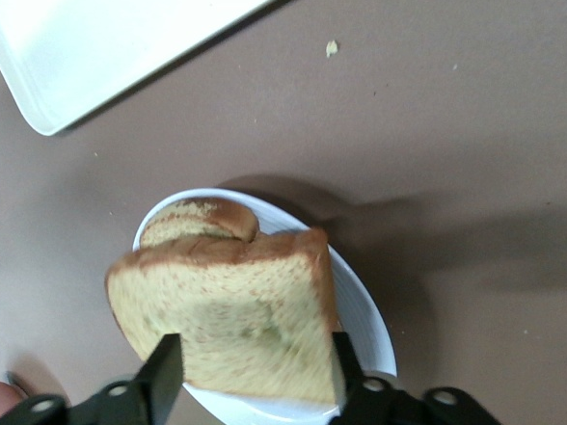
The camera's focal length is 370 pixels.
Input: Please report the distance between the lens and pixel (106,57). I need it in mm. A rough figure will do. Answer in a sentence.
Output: The distance between the lens and pixel (106,57) is 266 mm.
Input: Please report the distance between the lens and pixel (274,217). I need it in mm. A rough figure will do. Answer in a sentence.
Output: The distance between the lens and pixel (274,217) is 201 mm.
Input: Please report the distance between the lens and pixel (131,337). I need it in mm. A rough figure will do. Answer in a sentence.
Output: The distance between the lens and pixel (131,337) is 194 mm.
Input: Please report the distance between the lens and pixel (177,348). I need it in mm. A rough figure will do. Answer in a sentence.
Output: The distance between the lens and pixel (177,348) is 146 mm.
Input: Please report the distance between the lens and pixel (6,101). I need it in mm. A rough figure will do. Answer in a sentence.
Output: The distance between the lens and pixel (6,101) is 350 mm.
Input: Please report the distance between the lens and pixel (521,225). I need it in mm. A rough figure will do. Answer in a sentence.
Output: The distance between the lens and pixel (521,225) is 177 mm.
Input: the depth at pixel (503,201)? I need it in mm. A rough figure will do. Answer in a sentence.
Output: From where the picture was taken, pixel (503,201) is about 177 mm away.
